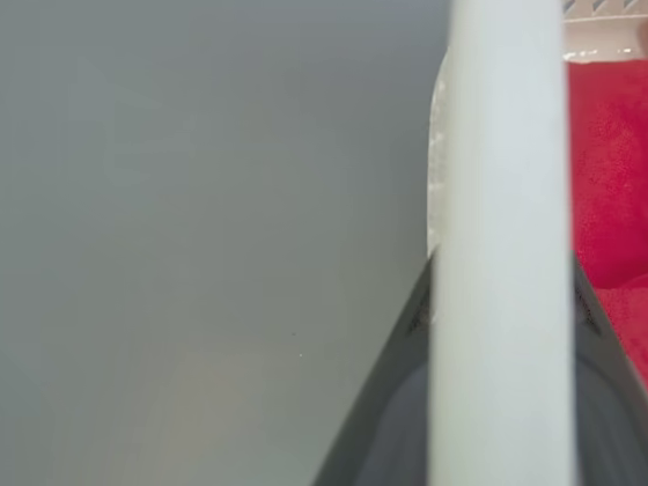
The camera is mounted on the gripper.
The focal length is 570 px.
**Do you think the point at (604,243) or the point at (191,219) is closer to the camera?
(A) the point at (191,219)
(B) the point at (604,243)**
(B) the point at (604,243)

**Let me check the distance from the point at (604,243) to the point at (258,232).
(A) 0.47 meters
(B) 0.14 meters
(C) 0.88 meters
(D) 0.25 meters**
(B) 0.14 meters

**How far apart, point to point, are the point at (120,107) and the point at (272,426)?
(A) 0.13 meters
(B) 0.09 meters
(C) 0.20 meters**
(A) 0.13 meters

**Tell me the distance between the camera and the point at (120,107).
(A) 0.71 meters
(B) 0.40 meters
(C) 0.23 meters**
(C) 0.23 meters

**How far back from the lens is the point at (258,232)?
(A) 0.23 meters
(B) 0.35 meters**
(A) 0.23 meters

